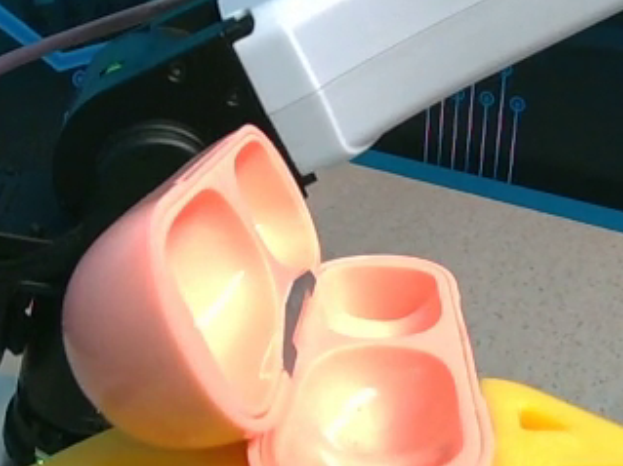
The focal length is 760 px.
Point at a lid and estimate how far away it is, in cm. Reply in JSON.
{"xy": [180, 312], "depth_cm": 5.9}
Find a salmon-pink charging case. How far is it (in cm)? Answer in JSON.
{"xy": [354, 400], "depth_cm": 7.4}
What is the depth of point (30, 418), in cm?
25.4
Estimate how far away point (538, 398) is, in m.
0.081
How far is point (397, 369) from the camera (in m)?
0.077
